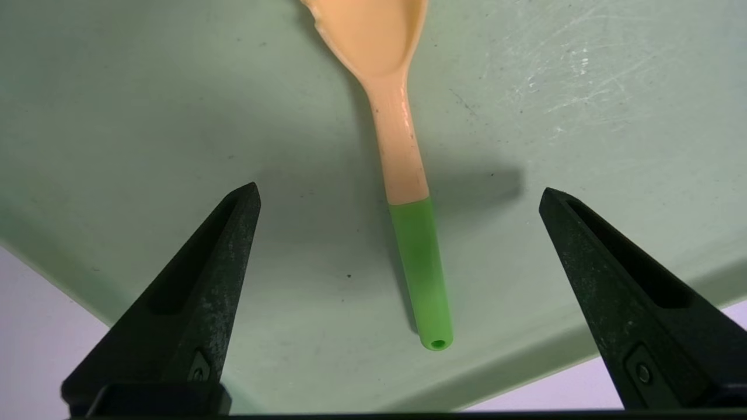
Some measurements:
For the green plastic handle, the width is 1.4 cm.
